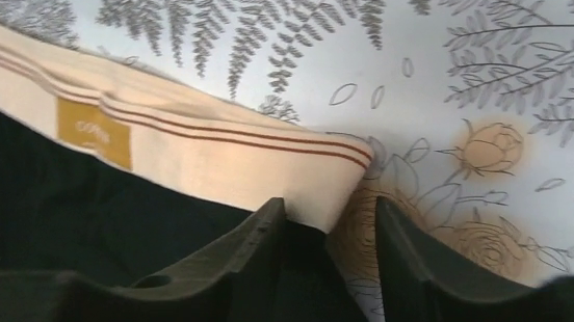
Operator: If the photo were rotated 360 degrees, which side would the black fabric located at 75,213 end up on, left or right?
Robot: left
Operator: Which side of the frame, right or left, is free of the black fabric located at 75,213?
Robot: right
